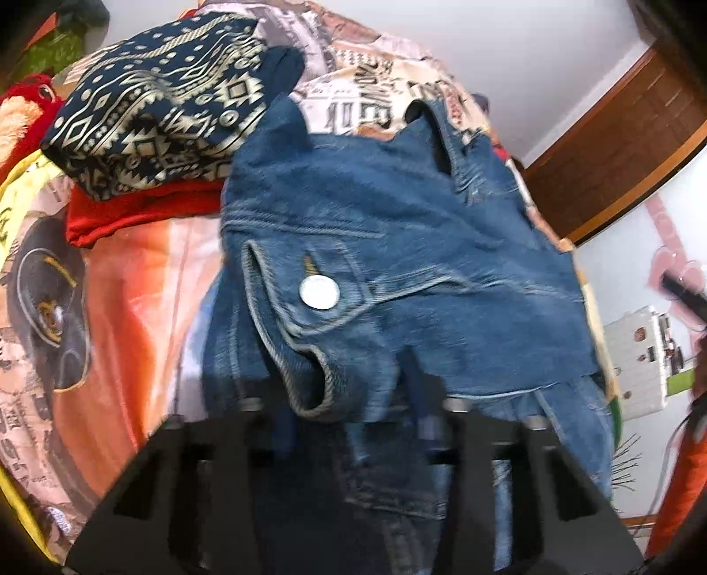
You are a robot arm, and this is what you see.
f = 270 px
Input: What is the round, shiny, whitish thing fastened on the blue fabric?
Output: A button
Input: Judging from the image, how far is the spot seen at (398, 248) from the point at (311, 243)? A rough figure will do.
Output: 0.05 m
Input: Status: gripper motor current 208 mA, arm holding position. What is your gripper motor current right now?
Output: My gripper motor current is 208 mA.
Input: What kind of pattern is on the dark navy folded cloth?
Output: Cream geometric, tribal-style pattern
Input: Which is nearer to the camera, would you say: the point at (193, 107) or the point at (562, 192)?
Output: the point at (193, 107)
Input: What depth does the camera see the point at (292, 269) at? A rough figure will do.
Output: 0.13 m
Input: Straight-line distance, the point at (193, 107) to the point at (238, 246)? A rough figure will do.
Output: 0.11 m
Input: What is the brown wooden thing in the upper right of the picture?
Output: A door
